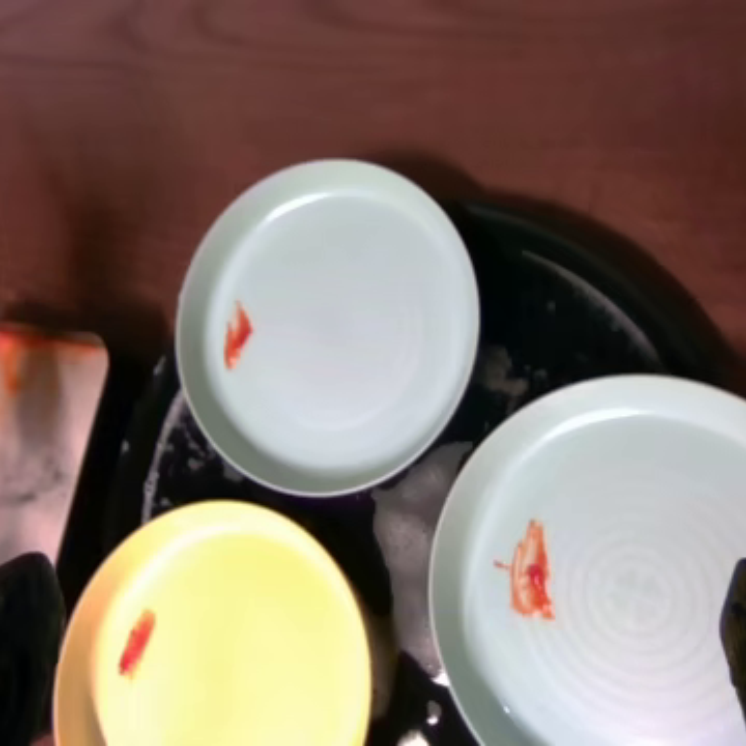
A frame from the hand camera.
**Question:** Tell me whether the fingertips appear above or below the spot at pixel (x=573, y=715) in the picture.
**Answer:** above

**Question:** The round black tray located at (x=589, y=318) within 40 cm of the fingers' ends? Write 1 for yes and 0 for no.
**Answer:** 1

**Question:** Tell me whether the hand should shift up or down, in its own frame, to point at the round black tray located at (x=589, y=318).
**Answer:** down

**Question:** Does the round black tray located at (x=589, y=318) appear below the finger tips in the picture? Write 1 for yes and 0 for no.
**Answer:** 0

